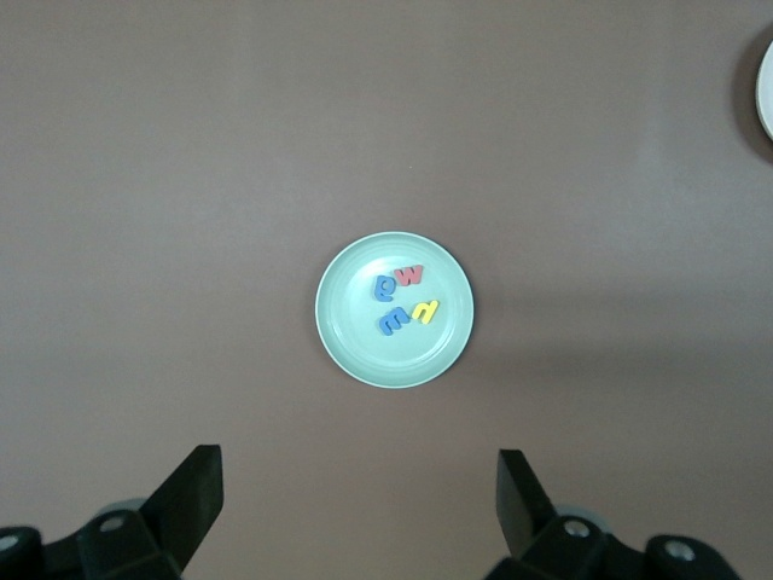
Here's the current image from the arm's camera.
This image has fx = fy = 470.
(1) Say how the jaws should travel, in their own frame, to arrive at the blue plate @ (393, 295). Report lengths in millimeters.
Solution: right by 13 / up by 23 / forward by 449
